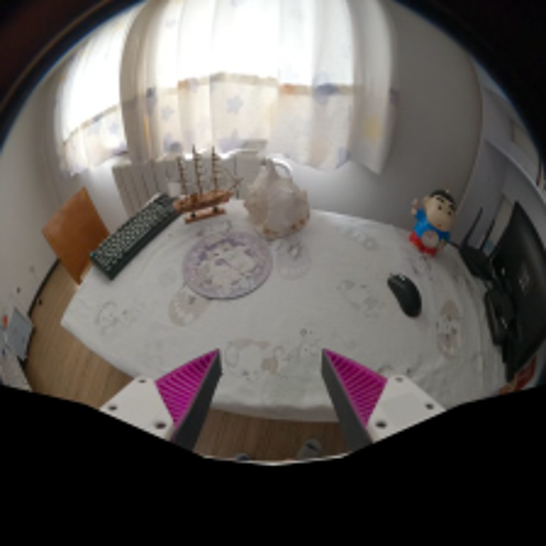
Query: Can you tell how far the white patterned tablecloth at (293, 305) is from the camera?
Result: Approximately 0.448 metres
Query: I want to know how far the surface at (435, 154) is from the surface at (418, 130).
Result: Approximately 0.131 metres
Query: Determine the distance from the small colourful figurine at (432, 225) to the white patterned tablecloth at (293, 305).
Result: Approximately 0.491 metres
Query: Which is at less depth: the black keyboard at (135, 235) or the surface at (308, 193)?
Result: The black keyboard at (135, 235)
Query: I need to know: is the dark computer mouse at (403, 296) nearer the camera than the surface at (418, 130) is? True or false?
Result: True
